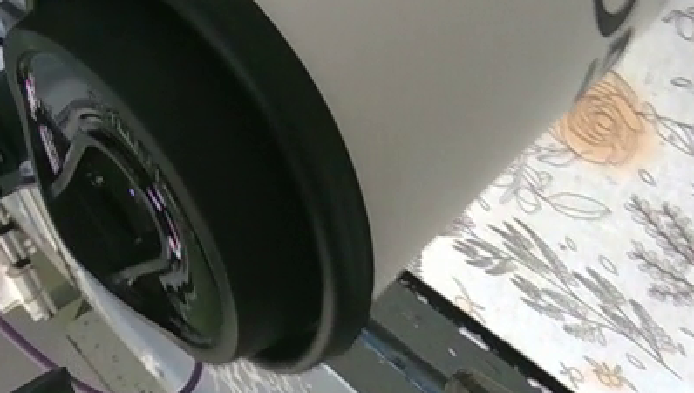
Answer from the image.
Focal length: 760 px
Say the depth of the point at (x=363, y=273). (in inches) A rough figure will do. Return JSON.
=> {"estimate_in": 5}
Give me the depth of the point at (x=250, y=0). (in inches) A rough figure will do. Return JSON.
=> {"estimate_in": 4}
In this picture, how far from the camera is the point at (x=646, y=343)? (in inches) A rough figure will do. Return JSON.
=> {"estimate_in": 10}
